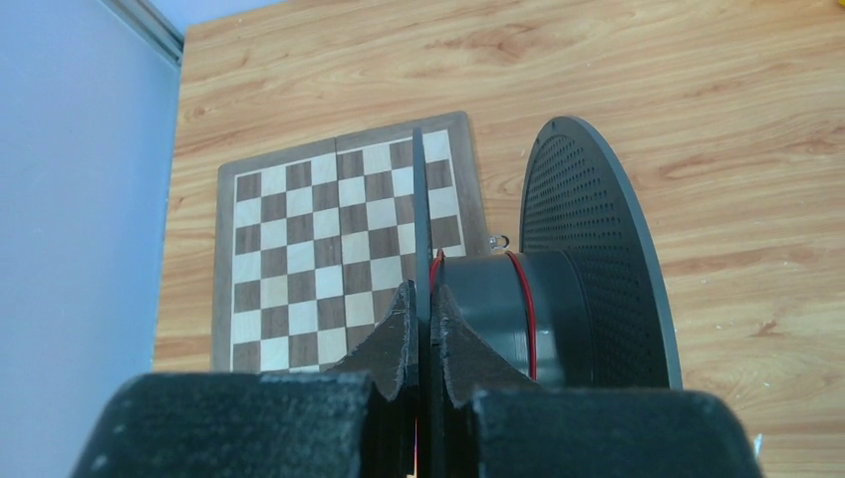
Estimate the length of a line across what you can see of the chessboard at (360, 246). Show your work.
True size ≈ 28.5 cm
Endpoints: (214, 276), (484, 222)
Apparent size = √((484 − 214)² + (276 − 222)²) = 275 px
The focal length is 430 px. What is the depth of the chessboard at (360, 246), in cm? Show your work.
Depth = focal length × true size / apparent size = 430 × 28.5 / 275 = 44.6 cm
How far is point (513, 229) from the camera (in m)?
0.426
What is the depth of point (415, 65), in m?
0.509
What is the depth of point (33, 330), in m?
0.386
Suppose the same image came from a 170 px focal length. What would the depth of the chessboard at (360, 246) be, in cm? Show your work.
Depth = focal length × true size / apparent size = 170 × 28.5 / 275 = 17.6 cm
